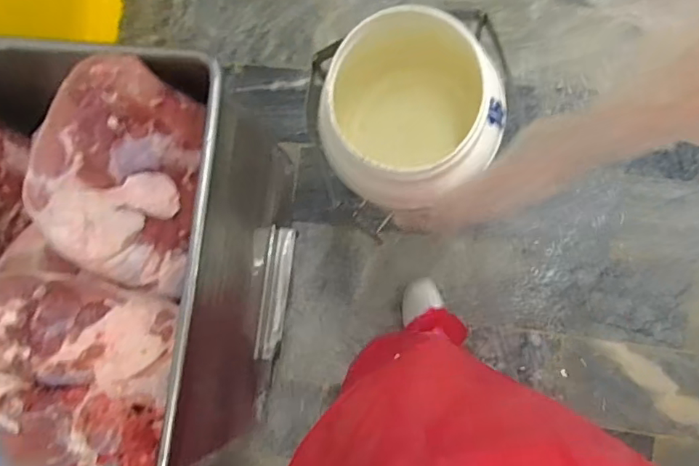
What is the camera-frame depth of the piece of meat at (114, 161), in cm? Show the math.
Edge pixels: (125, 54), (125, 286)
Real size across the line of sight ≈ 35.4 cm
Apparent size = 286 - 54 = 232 px
Focal length ≈ 550 px
Distance = focal length · real size / apparent size = 550 · 35.4 / 232 = 83.9 cm
